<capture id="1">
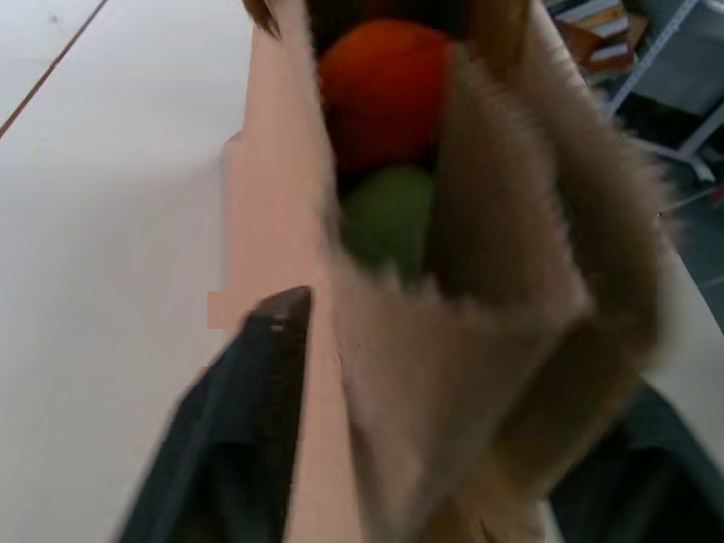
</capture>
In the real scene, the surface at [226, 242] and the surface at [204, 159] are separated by 54 millimetres, point to point.
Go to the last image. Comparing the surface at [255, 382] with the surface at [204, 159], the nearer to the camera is the surface at [255, 382].
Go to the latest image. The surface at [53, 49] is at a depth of 250 millimetres.
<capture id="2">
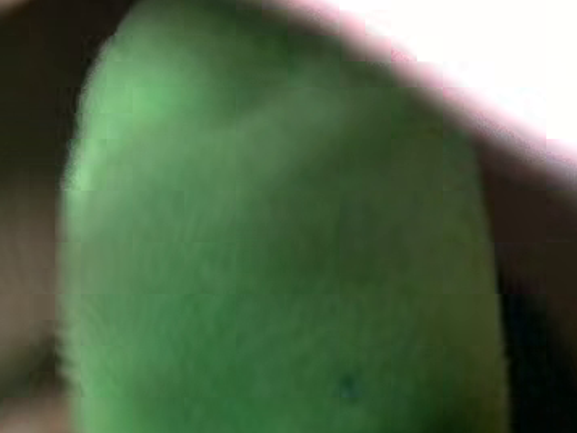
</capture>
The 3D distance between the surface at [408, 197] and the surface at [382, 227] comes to 5 millimetres.
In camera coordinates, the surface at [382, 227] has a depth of 65 millimetres.
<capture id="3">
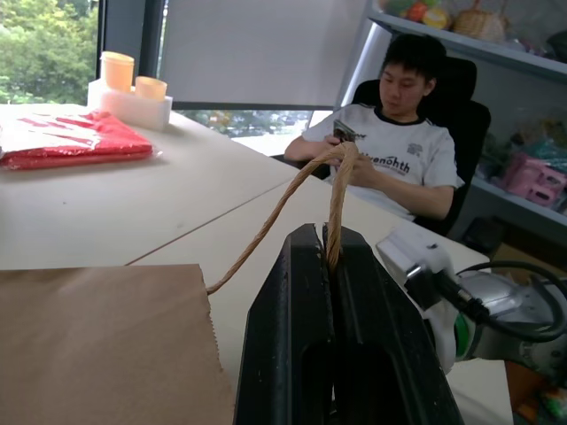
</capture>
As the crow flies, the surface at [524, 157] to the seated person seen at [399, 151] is 557 millimetres.
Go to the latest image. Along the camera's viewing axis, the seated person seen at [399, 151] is 1011 millimetres out.
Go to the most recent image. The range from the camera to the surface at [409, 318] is 64 millimetres.
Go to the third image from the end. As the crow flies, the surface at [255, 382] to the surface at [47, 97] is 241 millimetres.
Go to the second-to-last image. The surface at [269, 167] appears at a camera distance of 63 millimetres.
